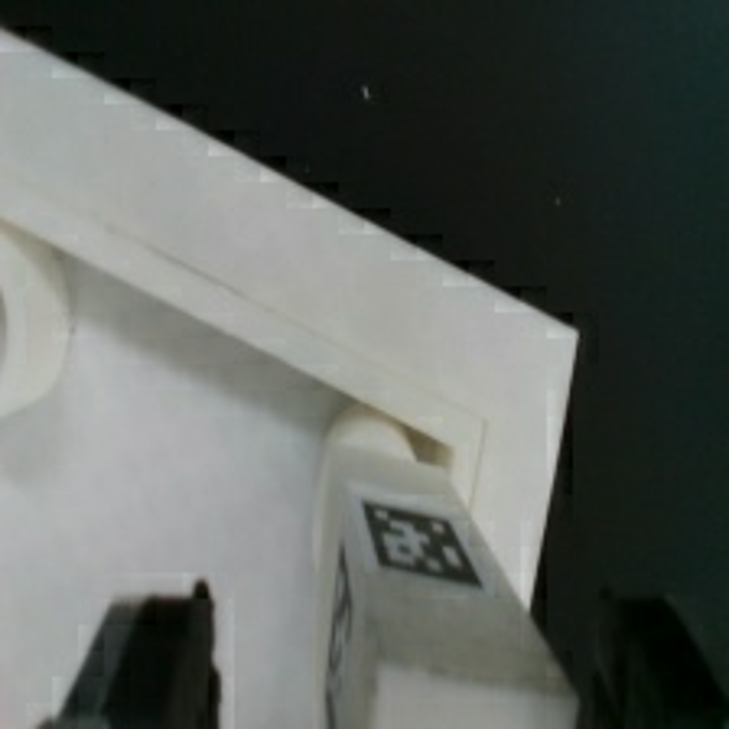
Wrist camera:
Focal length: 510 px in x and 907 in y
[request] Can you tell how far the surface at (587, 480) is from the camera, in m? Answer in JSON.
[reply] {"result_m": 0.17}
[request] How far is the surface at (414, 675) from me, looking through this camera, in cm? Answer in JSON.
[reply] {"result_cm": 7}
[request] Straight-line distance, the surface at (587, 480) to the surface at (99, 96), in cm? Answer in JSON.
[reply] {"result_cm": 16}
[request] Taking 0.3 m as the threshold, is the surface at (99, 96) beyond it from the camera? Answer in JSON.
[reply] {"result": false}
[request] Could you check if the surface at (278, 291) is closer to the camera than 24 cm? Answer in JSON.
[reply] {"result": true}
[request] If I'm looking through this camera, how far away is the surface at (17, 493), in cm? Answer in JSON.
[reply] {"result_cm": 16}
